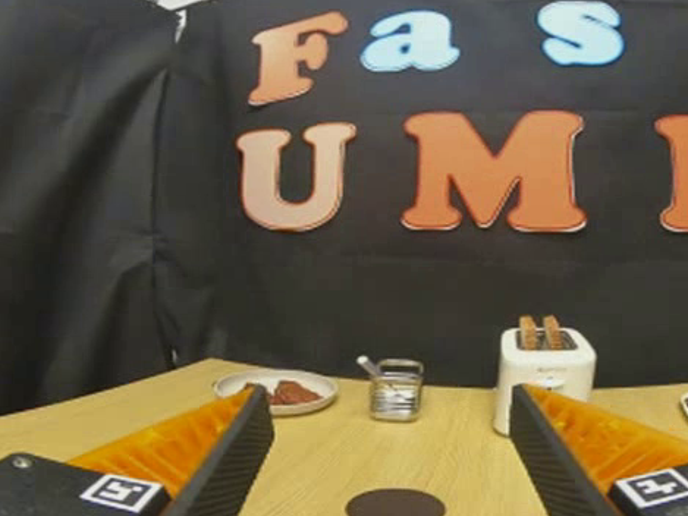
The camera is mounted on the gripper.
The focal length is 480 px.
The coaster @ (x=395, y=509) is how far from the camera? -> about 18.5 inches
What's the camera's distance to the spot at (x=333, y=354)? -> about 44.0 inches
The small metal holder @ (x=395, y=390) and the white toaster @ (x=544, y=374): which of them is farther from the lens? -> the small metal holder
depth from camera for the spot at (x=78, y=320) -> about 44.0 inches
What depth does the camera see the spot at (x=483, y=327) at? -> about 37.9 inches
Let me know the depth of the spot at (x=163, y=500). -> about 3.2 inches
How distant is the coaster @ (x=395, y=509) from the spot at (x=163, y=500)? -> about 18.9 inches
Is the spot at (x=473, y=397) or the spot at (x=321, y=298) the nearer one? -> the spot at (x=473, y=397)
